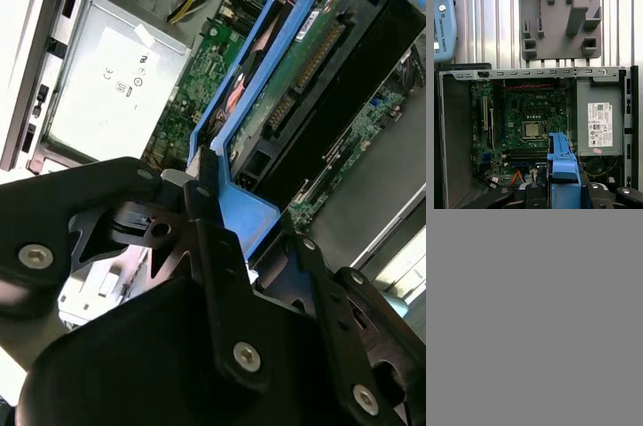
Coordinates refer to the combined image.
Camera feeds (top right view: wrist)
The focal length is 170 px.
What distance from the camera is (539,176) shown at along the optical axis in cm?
12.9

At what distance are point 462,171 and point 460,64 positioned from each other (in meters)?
0.233

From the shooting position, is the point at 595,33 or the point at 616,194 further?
the point at 595,33

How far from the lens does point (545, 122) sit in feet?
1.440

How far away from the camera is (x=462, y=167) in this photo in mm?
396

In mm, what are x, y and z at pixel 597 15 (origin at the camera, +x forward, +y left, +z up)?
(415, -146, 220)

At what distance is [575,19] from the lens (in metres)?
0.359

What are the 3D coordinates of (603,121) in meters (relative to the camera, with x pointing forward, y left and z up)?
(0.295, -0.114, -0.029)

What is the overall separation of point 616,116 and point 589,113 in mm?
49

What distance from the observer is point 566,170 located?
12.0cm

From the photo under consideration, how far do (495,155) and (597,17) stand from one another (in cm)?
43.3

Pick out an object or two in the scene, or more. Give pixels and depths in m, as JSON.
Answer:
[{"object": "grey power supply box", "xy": [598, 117], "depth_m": 0.295}]

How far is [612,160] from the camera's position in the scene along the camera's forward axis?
1.283 ft

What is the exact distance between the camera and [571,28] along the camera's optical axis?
413 millimetres

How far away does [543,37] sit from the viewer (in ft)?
1.470

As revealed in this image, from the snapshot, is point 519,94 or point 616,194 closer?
point 616,194

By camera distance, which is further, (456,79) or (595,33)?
(595,33)

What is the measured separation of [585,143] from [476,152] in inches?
11.63
